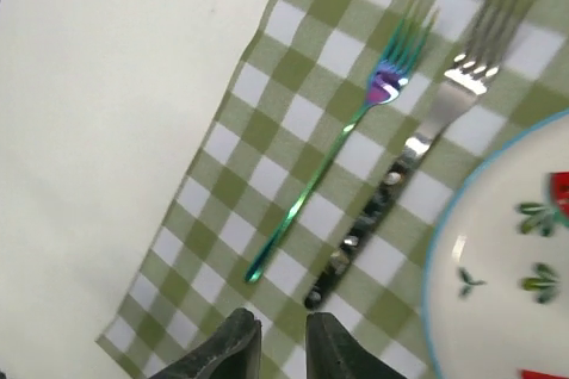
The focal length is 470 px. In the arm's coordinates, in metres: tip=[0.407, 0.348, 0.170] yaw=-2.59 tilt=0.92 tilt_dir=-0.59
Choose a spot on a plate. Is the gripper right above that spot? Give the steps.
Plate: pixel (548, 287)
Going straight down, the gripper lands at: (409, 278)
Gap right in the picture ≈ 0.076 m
Gap up in the picture ≈ -0.001 m
Picture right, in the arm's axes = (cos(yaw), sin(yaw)) = (cos(-2.59), sin(-2.59)) = (-0.852, -0.524)
Picture up, in the arm's axes = (-sin(yaw), cos(yaw)) = (0.524, -0.852)
Move = gap right · picture right + gap up · picture up = 0.076 · (-0.852, -0.524) + (-0.001) · (0.524, -0.852) = (-0.065, -0.039) m
Goal = tip + move = (0.407, 0.348) + (-0.065, -0.039) = (0.342, 0.309) m
Length of the move = √((-0.065)² + (-0.039)²) = 0.076 m
Lined up (within 0.02 m)? 0.076 ≥ 0.02, so no
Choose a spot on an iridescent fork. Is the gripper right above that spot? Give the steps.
Iridescent fork: pixel (396, 62)
Going straight down, the gripper lands at: (409, 278)
Gap right in the picture ≈ -0.010 m
Gap up in the picture ≈ 0.132 m
Picture right, in the arm's axes = (cos(yaw), sin(yaw)) = (cos(-2.59), sin(-2.59)) = (-0.852, -0.524)
Picture up, in the arm's axes = (-sin(yaw), cos(yaw)) = (0.524, -0.852)
Move = gap right · picture right + gap up · picture up = -0.010 · (-0.852, -0.524) + 0.132 · (0.524, -0.852) = (0.078, -0.107) m
Goal = tip + move = (0.407, 0.348) + (0.078, -0.107) = (0.485, 0.241) m
Length of the move = √(0.078² + (-0.107)²) = 0.132 m
Lined up (within 0.02 m)? 0.132 ≥ 0.02, so no
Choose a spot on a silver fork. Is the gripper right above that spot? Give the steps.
Silver fork: pixel (468, 76)
Going straight down, the gripper lands at: (409, 278)
Gap right in the picture ≈ 0.031 m
Gap up in the picture ≈ 0.117 m
Picture right, in the arm's axes = (cos(yaw), sin(yaw)) = (cos(-2.59), sin(-2.59)) = (-0.852, -0.524)
Picture up, in the arm's axes = (-sin(yaw), cos(yaw)) = (0.524, -0.852)
Move = gap right · picture right + gap up · picture up = 0.031 · (-0.852, -0.524) + 0.117 · (0.524, -0.852) = (0.035, -0.116) m
Goal = tip + move = (0.407, 0.348) + (0.035, -0.116) = (0.442, 0.232) m
Length of the move = √(0.035² + (-0.116)²) = 0.121 m
Lined up (within 0.02 m)? 0.121 ≥ 0.02, so no
